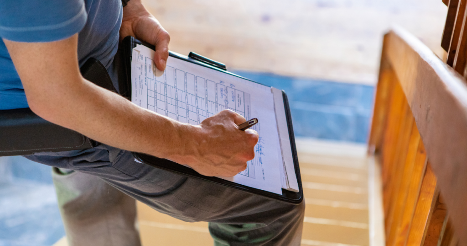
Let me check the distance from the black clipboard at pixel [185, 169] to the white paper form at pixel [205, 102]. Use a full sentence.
The Euclidean distance from the black clipboard at pixel [185, 169] to the white paper form at pixel [205, 102] measures 14.7 centimetres.
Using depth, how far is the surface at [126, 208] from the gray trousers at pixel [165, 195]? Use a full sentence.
The direct distance between the surface at [126, 208] and the gray trousers at pixel [165, 195] works out to 25.8 centimetres.
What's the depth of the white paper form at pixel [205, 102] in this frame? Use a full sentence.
The white paper form at pixel [205, 102] is at a depth of 92.5 centimetres.
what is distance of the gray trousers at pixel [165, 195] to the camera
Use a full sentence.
In camera coordinates, the gray trousers at pixel [165, 195] has a depth of 88.8 centimetres.
